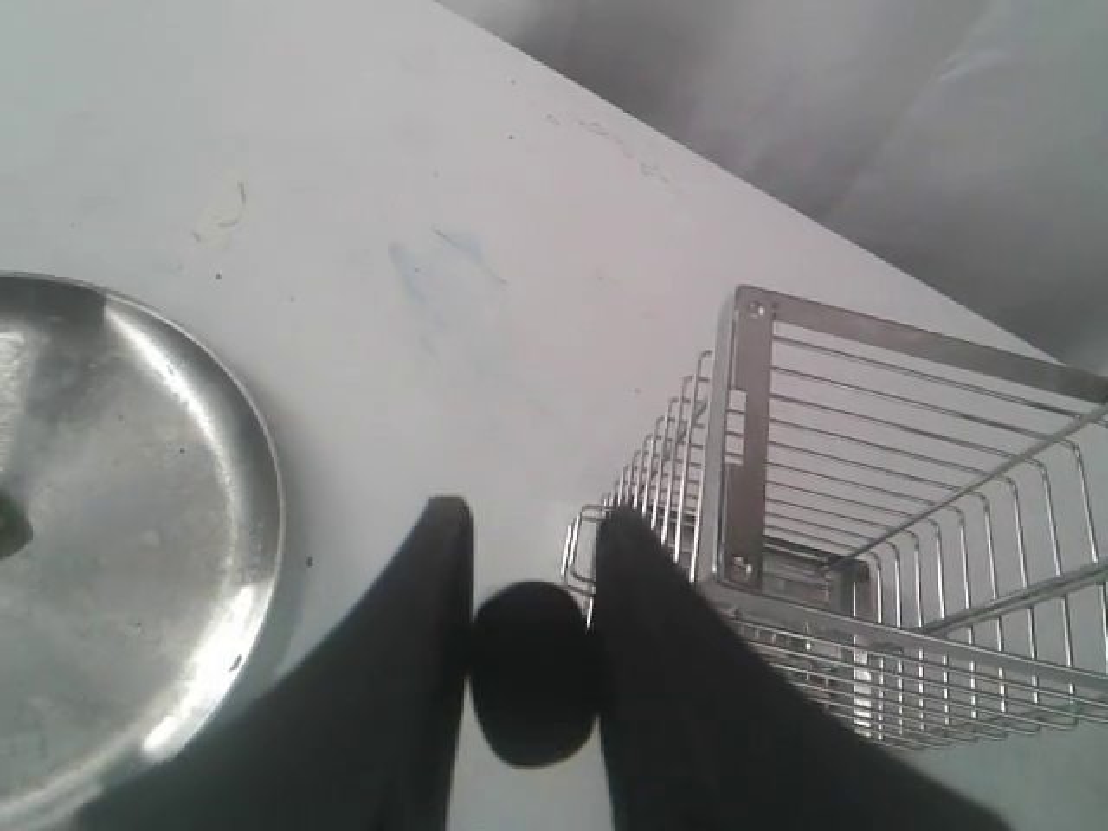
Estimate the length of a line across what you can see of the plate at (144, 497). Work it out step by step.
Physical size ~ 23.4 cm
Edges: (141, 305), (141, 767)
Size in the image = 767 - 305 = 462 px
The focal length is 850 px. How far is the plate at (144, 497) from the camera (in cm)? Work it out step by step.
Distance from the camera = focal length * physical size / size in the image = 850 * 23.4 / 462 = 43.1 cm
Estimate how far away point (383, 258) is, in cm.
52.8
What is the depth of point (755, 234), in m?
0.602
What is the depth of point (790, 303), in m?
0.277
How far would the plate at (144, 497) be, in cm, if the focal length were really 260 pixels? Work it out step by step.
Distance from the camera = focal length * physical size / size in the image = 260 * 23.4 / 462 = 13.2 cm
